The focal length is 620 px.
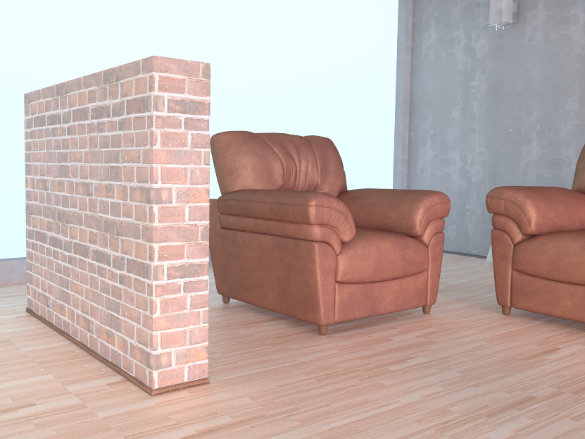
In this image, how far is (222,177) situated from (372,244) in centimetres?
88

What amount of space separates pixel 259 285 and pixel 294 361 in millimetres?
710

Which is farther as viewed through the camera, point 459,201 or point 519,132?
point 459,201

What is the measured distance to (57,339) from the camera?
260 cm

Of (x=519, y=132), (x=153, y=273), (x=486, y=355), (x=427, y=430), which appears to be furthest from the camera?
(x=519, y=132)

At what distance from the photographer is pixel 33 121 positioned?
290cm

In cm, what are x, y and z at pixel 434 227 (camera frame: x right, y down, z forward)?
(71, 4, 311)

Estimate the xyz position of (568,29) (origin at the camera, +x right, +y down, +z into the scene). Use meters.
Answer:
(2.05, -1.41, 4.62)

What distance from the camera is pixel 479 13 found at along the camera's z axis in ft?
17.1

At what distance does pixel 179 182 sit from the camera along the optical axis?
6.51 ft

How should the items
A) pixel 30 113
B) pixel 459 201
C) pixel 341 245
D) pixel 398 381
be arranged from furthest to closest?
pixel 459 201
pixel 30 113
pixel 341 245
pixel 398 381

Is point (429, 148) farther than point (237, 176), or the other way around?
point (429, 148)

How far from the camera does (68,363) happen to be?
7.51 ft

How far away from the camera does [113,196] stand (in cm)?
218

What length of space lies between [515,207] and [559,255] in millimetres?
321

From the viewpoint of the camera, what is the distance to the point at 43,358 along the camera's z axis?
2.34 metres

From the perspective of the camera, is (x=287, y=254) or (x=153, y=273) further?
(x=287, y=254)

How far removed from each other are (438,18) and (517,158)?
151 centimetres

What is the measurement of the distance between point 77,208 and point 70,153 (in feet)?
0.75

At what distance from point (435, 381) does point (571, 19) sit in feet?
11.6

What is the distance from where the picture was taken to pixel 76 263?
2502mm

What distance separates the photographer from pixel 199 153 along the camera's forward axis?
2018 millimetres

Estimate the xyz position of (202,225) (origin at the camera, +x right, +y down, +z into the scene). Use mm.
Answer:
(-294, 21, 2043)
